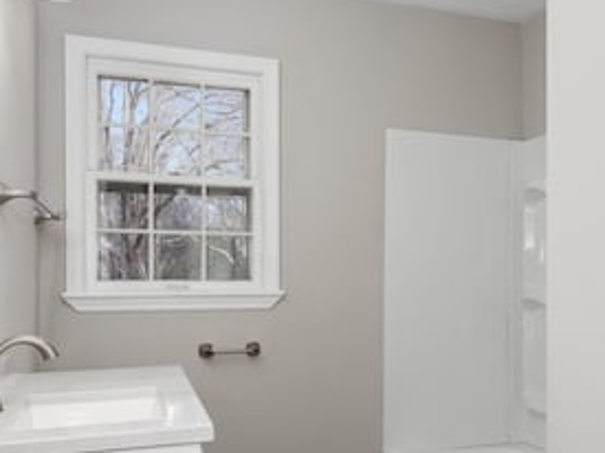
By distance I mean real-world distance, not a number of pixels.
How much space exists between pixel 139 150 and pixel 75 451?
1920mm

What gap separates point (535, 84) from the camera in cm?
339

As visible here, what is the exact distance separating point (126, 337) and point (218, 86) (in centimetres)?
114

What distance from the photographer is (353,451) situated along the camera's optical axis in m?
3.12

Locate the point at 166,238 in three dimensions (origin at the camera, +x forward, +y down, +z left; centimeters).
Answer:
(307, 6, 57)

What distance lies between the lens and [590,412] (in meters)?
1.37

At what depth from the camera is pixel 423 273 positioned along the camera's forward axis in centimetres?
324

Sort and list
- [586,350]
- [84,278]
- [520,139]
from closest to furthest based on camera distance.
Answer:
1. [586,350]
2. [84,278]
3. [520,139]

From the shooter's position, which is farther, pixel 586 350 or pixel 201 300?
pixel 201 300

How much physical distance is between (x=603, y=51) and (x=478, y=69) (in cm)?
212

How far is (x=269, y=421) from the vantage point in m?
3.04

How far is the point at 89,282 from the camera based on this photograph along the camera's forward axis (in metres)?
2.95

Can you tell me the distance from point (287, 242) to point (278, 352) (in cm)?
49

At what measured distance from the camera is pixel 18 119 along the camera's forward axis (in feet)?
8.48

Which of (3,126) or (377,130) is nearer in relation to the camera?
(3,126)

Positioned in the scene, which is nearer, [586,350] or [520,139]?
[586,350]

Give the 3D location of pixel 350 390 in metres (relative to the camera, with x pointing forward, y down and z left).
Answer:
(3.14, 0.76, -0.23)

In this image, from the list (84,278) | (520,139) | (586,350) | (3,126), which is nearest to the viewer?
(586,350)

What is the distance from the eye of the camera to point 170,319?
2.99 meters

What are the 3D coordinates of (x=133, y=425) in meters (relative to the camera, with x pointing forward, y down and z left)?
(1.37, 0.39, 0.33)

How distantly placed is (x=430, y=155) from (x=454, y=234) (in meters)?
0.40

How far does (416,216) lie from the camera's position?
3252mm

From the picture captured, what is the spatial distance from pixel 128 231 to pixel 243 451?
106cm
